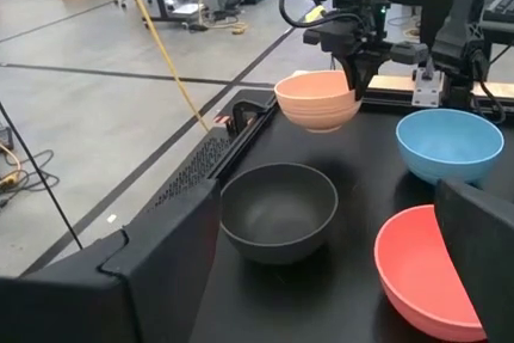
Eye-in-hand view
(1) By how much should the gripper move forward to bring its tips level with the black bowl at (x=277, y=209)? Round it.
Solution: 37 cm
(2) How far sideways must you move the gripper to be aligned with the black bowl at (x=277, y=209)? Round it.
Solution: 4 cm left
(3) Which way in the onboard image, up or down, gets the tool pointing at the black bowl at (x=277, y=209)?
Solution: down
